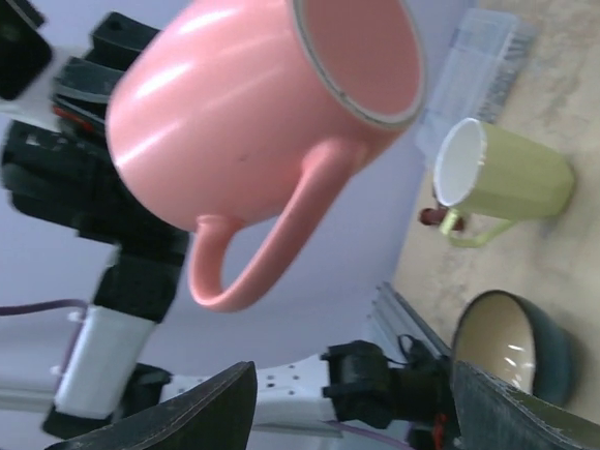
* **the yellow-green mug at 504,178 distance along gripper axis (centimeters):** 25
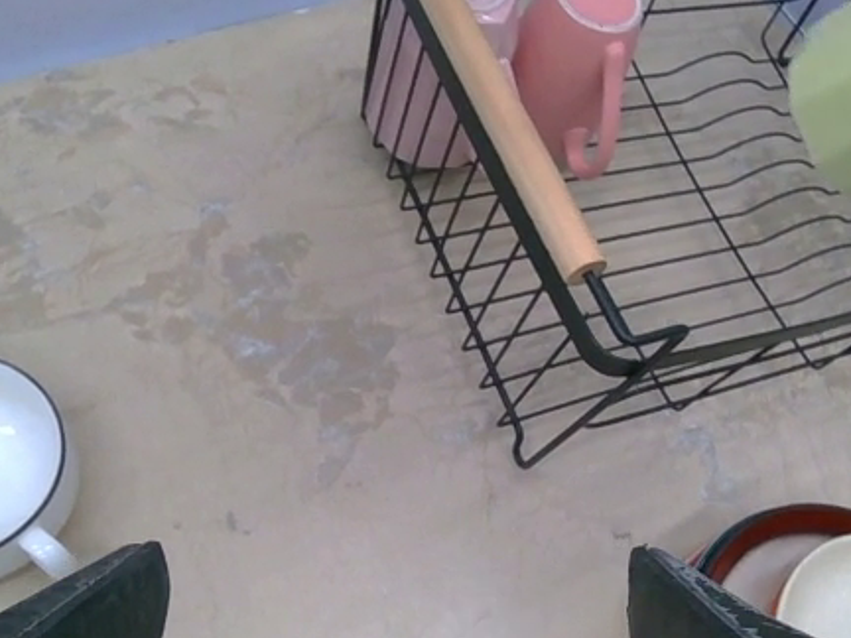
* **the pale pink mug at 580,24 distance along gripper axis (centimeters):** 43
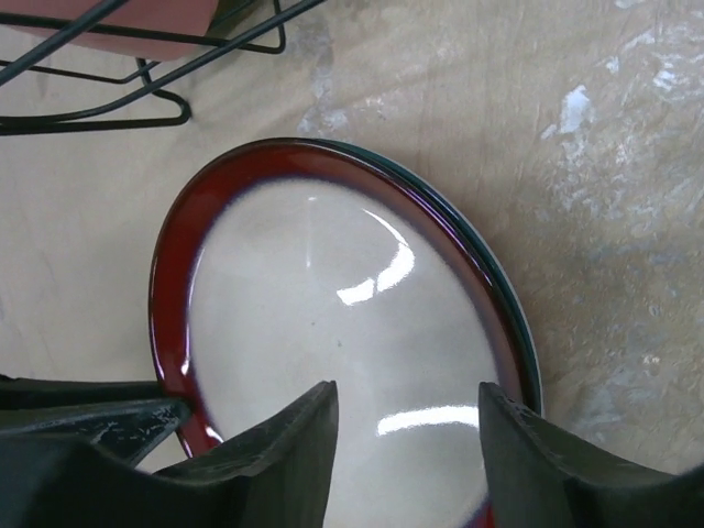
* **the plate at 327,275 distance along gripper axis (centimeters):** 6
